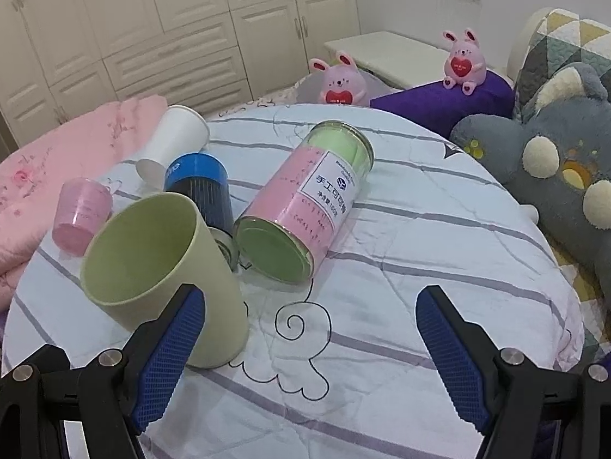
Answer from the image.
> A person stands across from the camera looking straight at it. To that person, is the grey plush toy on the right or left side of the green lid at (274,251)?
Left.
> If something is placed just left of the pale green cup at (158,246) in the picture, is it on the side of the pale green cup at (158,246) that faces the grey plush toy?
No.
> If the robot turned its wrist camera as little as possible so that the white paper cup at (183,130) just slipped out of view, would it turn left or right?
Right.
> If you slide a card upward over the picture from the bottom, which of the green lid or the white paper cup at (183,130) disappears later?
The white paper cup.
